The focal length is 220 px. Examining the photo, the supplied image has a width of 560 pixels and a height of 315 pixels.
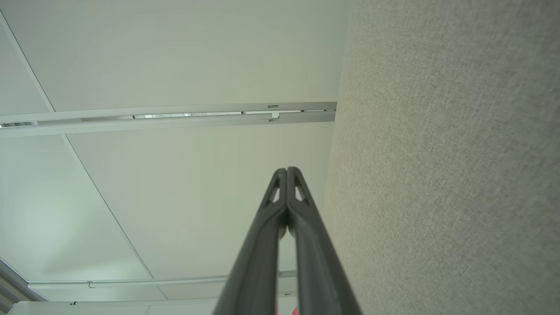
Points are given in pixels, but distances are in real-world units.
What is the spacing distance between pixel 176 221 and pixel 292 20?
0.89 metres

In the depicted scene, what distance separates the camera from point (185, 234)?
0.98 meters

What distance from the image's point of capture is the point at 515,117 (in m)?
0.11

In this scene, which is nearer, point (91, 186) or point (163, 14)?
point (163, 14)

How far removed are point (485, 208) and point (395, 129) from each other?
10.7cm

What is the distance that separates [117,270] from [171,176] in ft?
2.27

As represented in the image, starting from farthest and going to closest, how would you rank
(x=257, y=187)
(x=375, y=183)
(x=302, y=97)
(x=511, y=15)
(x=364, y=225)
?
1. (x=257, y=187)
2. (x=302, y=97)
3. (x=364, y=225)
4. (x=375, y=183)
5. (x=511, y=15)

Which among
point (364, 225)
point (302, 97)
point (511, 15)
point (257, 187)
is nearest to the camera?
point (511, 15)

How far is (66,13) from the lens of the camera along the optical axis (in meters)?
0.55

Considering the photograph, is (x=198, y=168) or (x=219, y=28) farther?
(x=198, y=168)

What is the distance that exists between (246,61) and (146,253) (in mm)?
1010

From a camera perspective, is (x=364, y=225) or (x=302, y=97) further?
(x=302, y=97)

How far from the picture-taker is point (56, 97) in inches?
25.61

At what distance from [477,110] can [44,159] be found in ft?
3.75

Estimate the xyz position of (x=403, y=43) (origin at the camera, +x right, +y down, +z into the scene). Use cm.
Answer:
(11.8, -10.7, 20.3)

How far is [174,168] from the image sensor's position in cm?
80.3

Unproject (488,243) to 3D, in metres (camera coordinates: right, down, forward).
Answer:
(0.132, 0.055, 0.130)

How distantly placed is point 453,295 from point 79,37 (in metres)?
0.93

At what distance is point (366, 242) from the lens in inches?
11.39

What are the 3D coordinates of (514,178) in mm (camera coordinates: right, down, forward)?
(130, 12, 114)

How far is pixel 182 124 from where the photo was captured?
70.6 centimetres

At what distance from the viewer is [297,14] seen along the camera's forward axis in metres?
0.61

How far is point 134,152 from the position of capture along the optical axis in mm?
758
